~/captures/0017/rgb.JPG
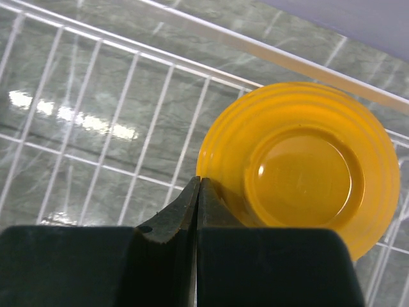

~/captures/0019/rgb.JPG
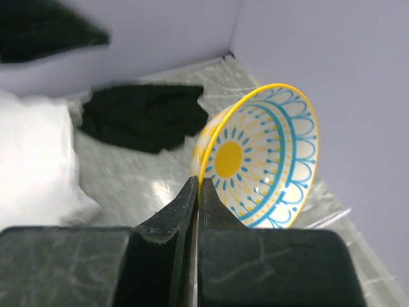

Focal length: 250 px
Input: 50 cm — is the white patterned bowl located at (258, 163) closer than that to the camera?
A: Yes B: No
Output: A
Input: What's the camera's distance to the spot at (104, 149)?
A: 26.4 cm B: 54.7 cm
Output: B
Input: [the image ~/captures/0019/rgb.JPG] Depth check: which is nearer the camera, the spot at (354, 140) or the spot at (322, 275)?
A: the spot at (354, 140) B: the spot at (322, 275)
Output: B
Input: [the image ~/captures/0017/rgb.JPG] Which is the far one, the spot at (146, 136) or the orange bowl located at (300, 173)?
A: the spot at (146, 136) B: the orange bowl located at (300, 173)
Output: A
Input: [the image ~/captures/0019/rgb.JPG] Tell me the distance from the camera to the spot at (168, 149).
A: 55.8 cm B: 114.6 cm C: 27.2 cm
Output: A
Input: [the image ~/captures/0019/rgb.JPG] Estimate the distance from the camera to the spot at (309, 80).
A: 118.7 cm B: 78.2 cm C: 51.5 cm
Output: C
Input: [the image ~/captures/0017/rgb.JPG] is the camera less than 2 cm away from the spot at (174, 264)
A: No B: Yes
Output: A
